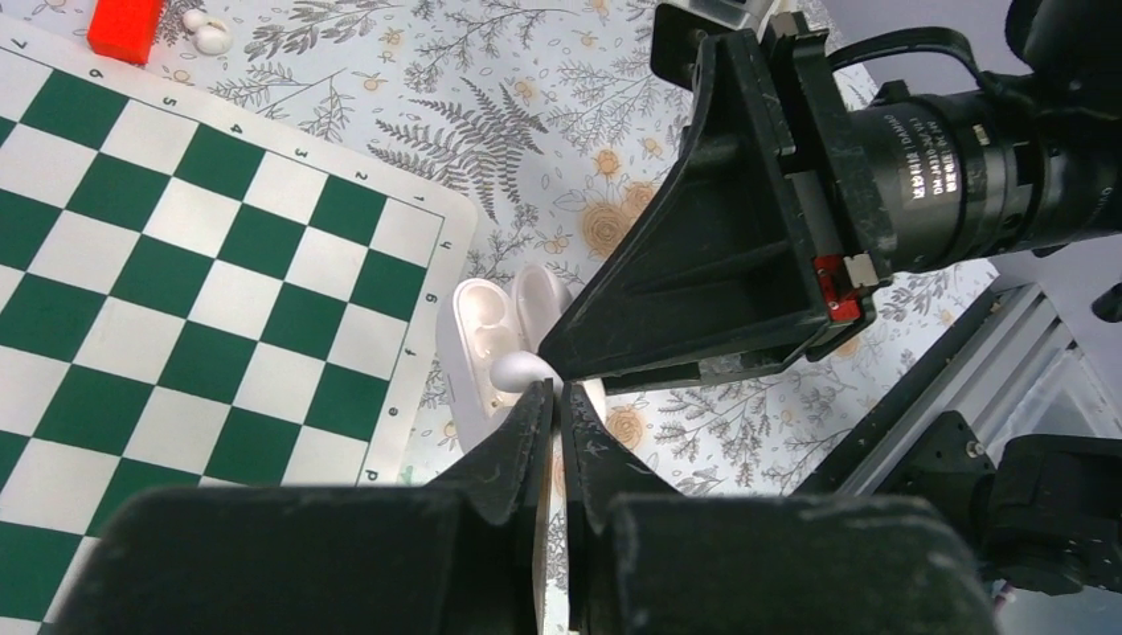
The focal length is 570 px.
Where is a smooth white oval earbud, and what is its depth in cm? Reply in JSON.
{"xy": [512, 373], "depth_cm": 16.5}
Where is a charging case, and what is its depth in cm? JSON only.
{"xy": [492, 324], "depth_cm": 18.8}
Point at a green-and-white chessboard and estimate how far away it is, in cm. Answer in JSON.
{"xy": [232, 261], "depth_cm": 31.7}
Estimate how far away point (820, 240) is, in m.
0.16
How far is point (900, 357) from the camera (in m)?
0.49
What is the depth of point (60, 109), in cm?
30.5
